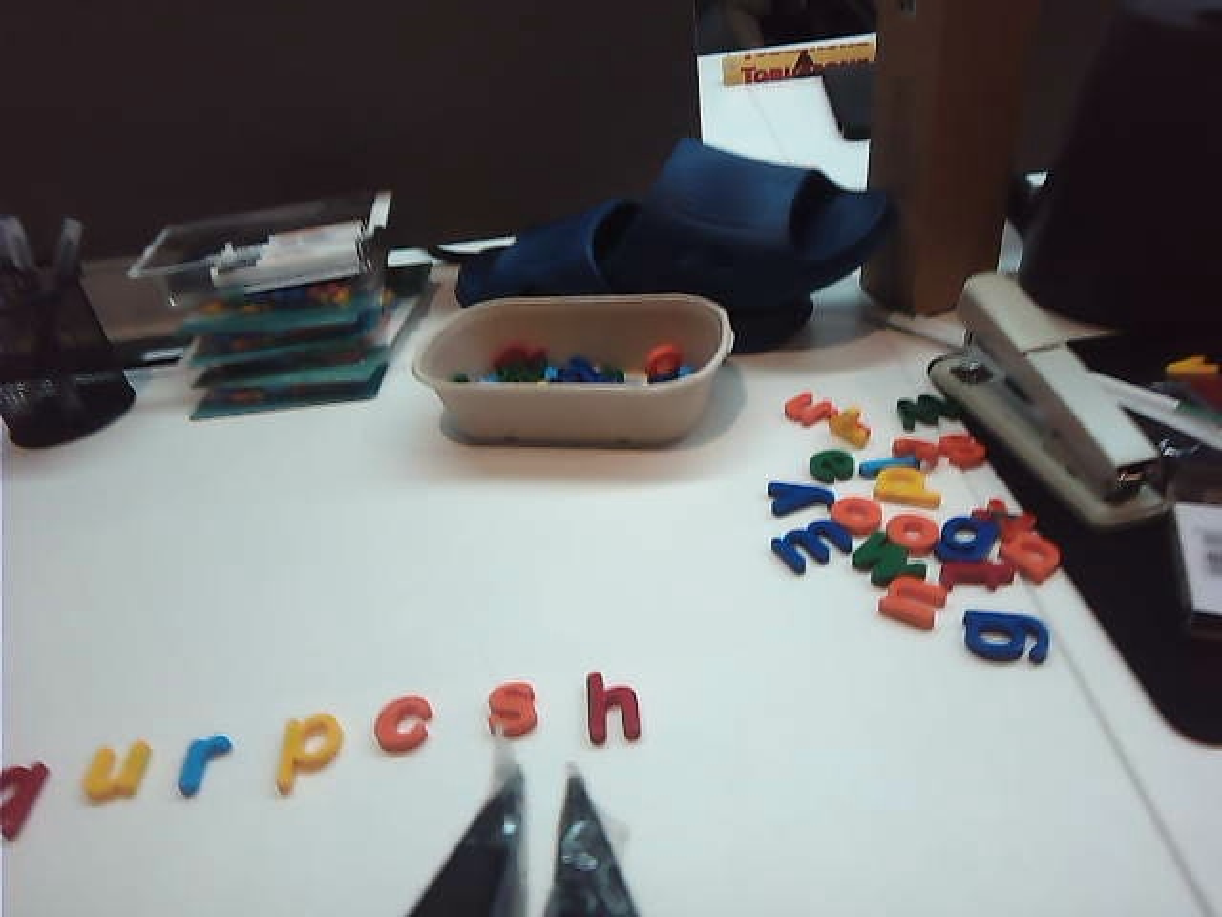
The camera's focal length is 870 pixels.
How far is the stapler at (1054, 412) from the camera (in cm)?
46.1
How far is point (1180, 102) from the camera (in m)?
0.482
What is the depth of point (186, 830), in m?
0.334
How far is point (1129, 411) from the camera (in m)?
0.465
